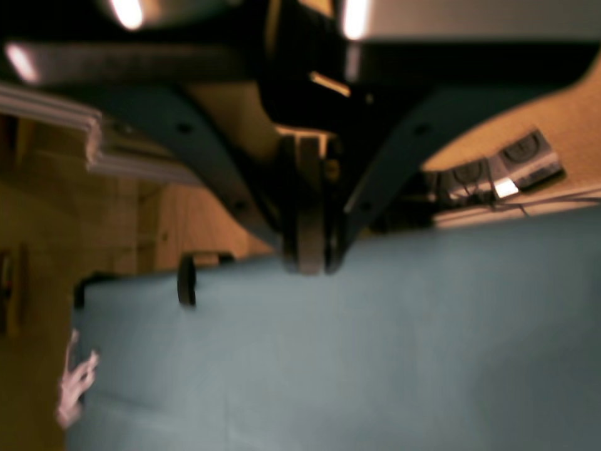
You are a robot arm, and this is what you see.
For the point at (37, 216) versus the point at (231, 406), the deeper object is the point at (37, 216).
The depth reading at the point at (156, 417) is 42.5 cm.
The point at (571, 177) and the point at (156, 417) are 90.6 cm apart.
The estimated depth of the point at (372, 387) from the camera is 23.0 cm.
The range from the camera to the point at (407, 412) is 21.1 cm.
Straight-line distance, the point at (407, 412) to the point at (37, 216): 190.6 cm.
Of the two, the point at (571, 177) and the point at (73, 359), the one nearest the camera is the point at (73, 359).
